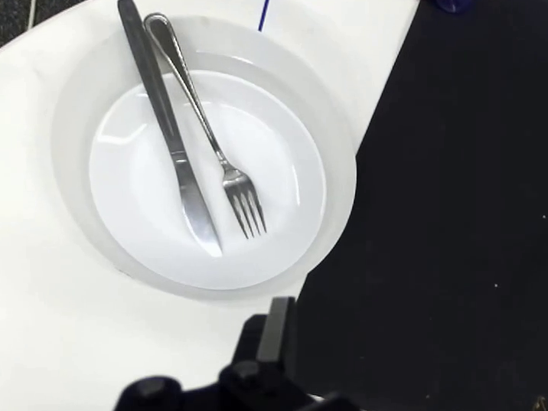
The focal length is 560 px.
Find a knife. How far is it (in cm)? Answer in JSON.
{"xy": [193, 201], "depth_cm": 45.4}
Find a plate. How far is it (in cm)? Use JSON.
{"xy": [275, 115], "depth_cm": 42.2}
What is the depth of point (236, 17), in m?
0.39
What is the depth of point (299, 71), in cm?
40.0
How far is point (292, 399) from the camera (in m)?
0.11
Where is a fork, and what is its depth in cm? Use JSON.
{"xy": [237, 184], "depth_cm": 45.4}
